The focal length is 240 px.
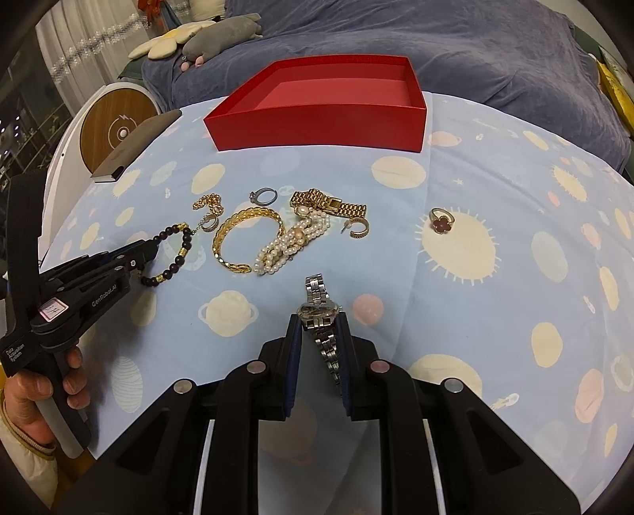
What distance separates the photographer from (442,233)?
164mm

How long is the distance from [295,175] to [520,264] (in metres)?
0.210

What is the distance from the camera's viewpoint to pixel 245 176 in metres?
0.230

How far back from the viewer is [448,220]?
0.516 feet

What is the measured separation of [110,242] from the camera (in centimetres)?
22.4

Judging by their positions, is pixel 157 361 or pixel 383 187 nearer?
pixel 157 361

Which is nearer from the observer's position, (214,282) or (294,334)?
(294,334)

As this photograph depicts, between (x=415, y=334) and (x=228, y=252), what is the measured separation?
0.147m

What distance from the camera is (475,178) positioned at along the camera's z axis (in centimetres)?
18.7

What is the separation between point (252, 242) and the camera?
18.5 centimetres

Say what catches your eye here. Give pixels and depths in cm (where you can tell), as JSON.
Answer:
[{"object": "jewelry", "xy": [317, 200], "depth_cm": 18.3}, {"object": "gold bangle", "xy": [241, 237]}, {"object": "silver watch", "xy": [317, 306], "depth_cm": 12.7}]

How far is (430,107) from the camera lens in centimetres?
26.4

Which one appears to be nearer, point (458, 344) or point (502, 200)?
point (458, 344)

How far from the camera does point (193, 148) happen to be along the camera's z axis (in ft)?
0.961

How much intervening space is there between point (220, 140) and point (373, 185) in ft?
0.628

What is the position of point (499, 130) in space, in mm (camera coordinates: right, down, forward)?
(245, -171, 225)

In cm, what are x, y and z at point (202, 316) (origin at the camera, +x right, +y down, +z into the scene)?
(-8.2, 4.2, 15.7)

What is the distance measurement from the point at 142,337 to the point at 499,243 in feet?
0.962
